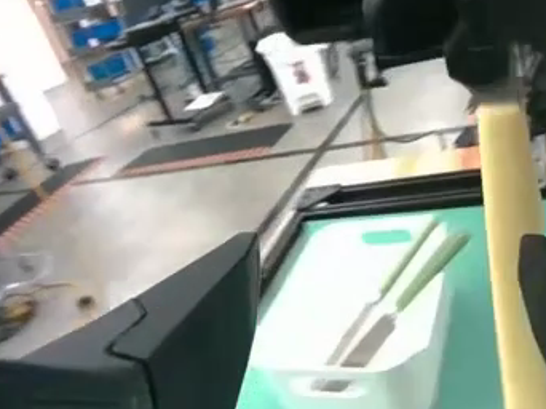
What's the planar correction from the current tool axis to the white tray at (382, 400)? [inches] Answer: 0.6 in right, 9.0 in down.
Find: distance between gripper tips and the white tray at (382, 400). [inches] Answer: 11.8 in.
